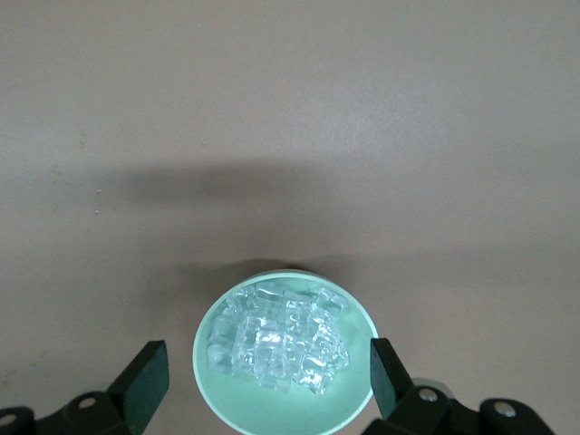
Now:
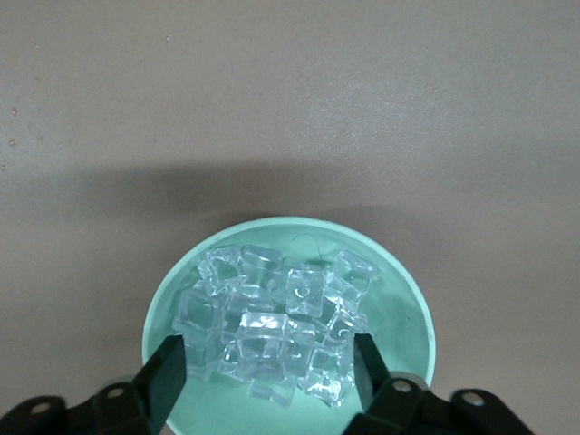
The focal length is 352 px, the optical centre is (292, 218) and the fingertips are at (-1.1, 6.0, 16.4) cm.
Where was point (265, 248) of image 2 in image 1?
[270, 285]
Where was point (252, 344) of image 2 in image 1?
[263, 352]
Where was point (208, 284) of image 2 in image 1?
[233, 311]
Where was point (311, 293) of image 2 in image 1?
[301, 318]
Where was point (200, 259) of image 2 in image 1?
[229, 297]
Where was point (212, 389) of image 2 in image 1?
[236, 382]
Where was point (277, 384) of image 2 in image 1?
[279, 378]
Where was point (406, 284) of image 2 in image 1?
[362, 314]
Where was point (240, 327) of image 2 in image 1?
[255, 341]
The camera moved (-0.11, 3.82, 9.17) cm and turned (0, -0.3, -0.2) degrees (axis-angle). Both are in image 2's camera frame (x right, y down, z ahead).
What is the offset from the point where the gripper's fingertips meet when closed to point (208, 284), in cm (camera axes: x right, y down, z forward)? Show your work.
Match in image 1: (233, 311)
Lens distortion: small
With the camera's turn undone = (233, 311) rotated by (0, 0.3, 0.2) degrees = (235, 311)
Parallax in x = 235 − 208 = 27 px
Pixels from centre = 235 − 292 = -57 px
Depth = (focal length × move right − pixels from centre × move ahead) / parallax = (352 × (-0.11) − (-57) × 9.17) / 27 = (-38.72 − (-522.69)) / 27 = 483.97 / 27 = 17.9 cm
Right of the camera = (x − centre x) × depth / focal length = (208 − 292) × 17.9 / 352 = -4.3 cm
Down from the camera = (y − centre y) × depth / focal length = (284 − 218) × 17.9 / 352 = 3.4 cm
From the fingertips = (right, down, depth) − fingertips = (-4.3, 3.4, 17.9) − (-1.1, 6.0, 16.4) = (-3.2, -2.6, 1.5) cm
Is that point where the fingertips would close? no
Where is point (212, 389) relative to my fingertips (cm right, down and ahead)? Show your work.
Match in image 1: (236, 382)
Lens distortion: small
With the camera's turn undone = (236, 382) rotated by (0, 0.3, 0.2) degrees = (237, 382)
Parallax in x = 237 − 212 = 25 px
Pixels from centre = 237 − 292 = -55 px
Depth = (focal length × move right − pixels from centre × move ahead) / parallax = (352 × (-0.11) − (-55) × 9.17) / 25 = (-38.72 − (-504.35)) / 25 = 465.63 / 25 = 18.6 cm
Right of the camera = (x − centre x) × depth / focal length = (212 − 292) × 18.6 / 352 = -4.2 cm
Down from the camera = (y − centre y) × depth / focal length = (389 − 218) × 18.6 / 352 = 9.0 cm
From the fingertips = (right, down, depth) − fingertips = (-4.2, 9.0, 18.6) − (-1.1, 6.0, 16.4) = (-3.1, 3.0, 2.2) cm
Is that point where the fingertips would close? no
